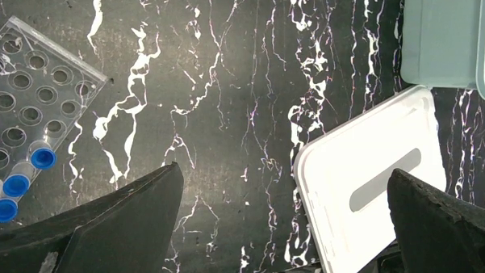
Report the distance the teal bin at (x=482, y=12) lies ahead of the fingertips along the gripper's heading. Use millimeters. Answer in a sentence.
Along where the gripper points, the separation between its tips and the teal bin at (x=482, y=12) is 293 millimeters.
For the next grasp on the teal bin at (x=482, y=12), shift left or shift right? Answer in a sentence.
From the hand's current position, the teal bin at (x=482, y=12) is to the right.
